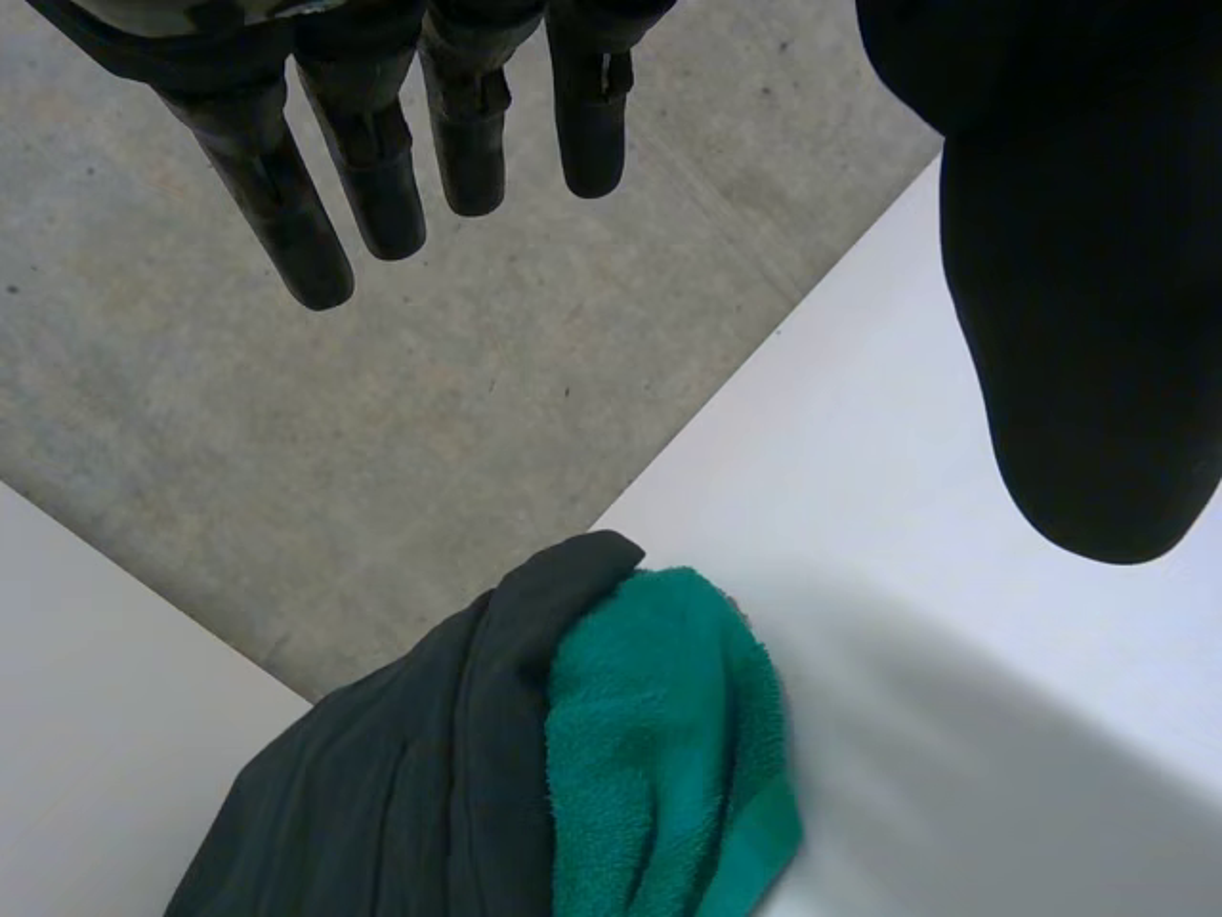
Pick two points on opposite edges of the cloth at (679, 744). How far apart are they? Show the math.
Actual size ≈ 8.7 cm
Endpoints: (546, 751), (784, 739)
Size in pixels = sqrt((784 - 546)^2 + (751 - 739)^2) = 238 px
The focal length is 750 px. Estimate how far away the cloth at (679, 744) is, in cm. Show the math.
Depth = focal length * actual size / size in pixels = 750 * 8.7 / 238 = 27.4 cm
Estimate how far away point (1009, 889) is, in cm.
19.2
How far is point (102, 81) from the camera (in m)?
0.56
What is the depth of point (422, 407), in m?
0.64
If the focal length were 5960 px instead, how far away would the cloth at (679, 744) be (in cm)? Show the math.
Depth = focal length * actual size / size in pixels = 5960 * 8.7 / 238 = 217.9 cm
